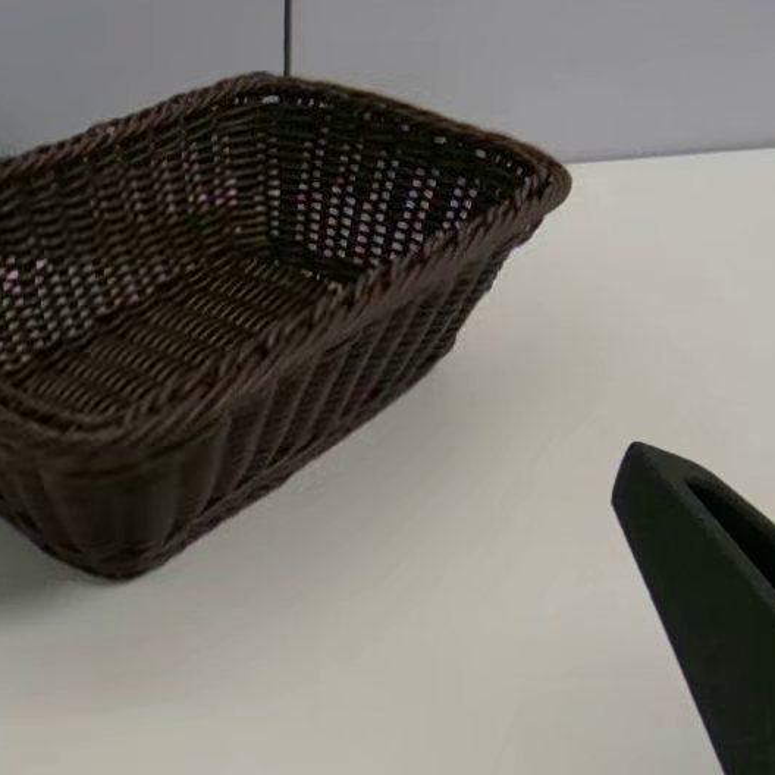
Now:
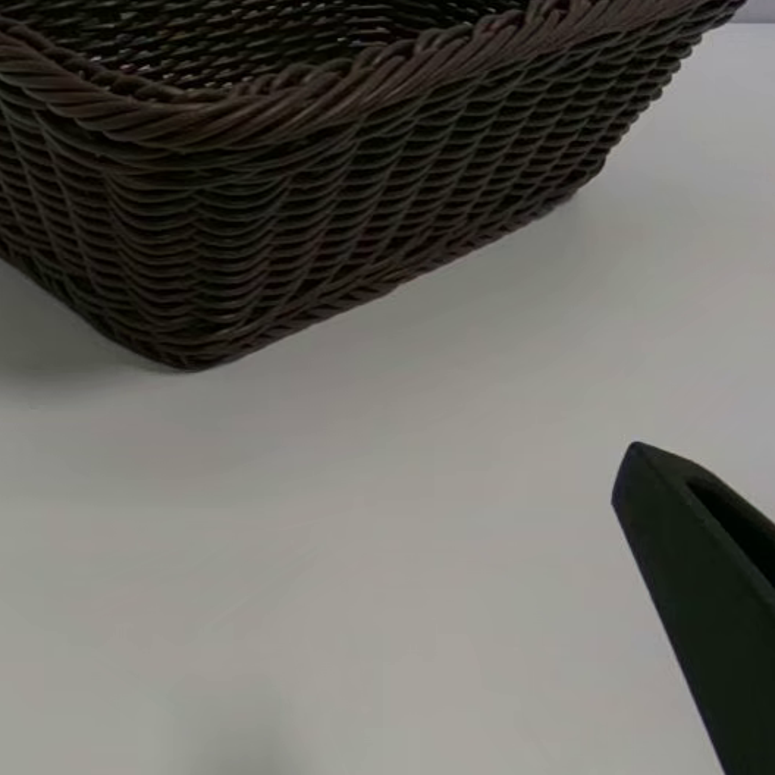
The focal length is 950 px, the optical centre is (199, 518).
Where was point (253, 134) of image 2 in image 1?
[149, 444]
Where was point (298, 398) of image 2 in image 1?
[216, 597]
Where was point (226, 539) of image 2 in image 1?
[167, 739]
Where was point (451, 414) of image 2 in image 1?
[341, 597]
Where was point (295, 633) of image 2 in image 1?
out of view
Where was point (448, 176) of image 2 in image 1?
[316, 402]
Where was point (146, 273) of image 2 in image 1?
[79, 524]
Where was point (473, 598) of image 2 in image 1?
[364, 769]
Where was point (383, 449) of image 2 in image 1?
[288, 639]
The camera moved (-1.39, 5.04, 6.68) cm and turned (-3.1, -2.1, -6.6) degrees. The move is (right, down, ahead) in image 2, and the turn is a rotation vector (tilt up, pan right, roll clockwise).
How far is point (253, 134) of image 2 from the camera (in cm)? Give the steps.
Match in image 1: (149, 444)
Lens distortion: small
Corrected for the turn = (149, 444) rotated by (3.1, 2.1, 6.6) degrees = (195, 389)
Parallax in y = 389 - 134 = 255 px
Pixels from centre = 389 - 518 = -129 px
Depth = (focal length × move down - pixels from centre × move ahead) / parallax = (950 × 5.04 - (-129) × 6.68) / 255 = (4788 - (-861.72)) / 255 = 5649.72 / 255 = 22.2 cm
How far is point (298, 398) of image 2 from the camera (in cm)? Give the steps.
Match in image 1: (216, 597)
Lens distortion: small
Corrected for the turn = (216, 597) rotated by (3.1, 2.1, 6.6) degrees = (244, 549)
Parallax in y = 549 - 398 = 151 px
Pixels from centre = 549 - 518 = 31 px
Depth = (focal length × move down - pixels from centre × move ahead) / parallax = (950 × 5.04 - 31 × 6.68) / 151 = (4788 - 207.08) / 151 = 4580.92 / 151 = 30.3 cm
